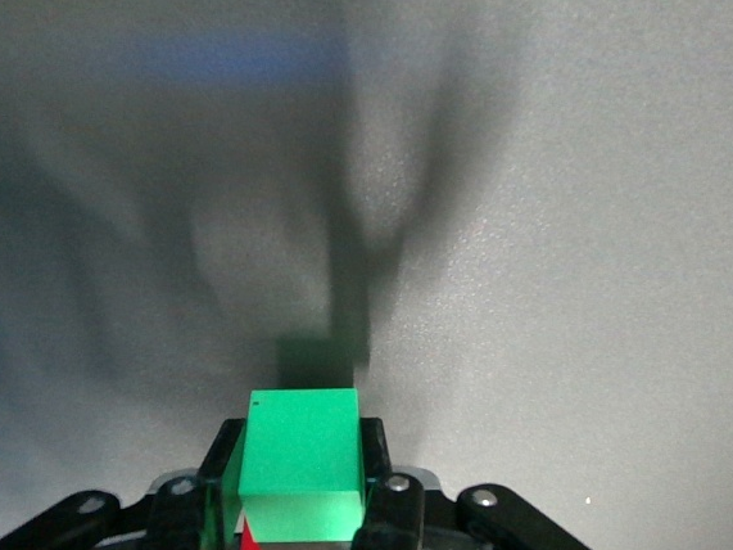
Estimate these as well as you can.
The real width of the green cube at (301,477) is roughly 0.033 metres.
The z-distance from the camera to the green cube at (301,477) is 0.135 metres.
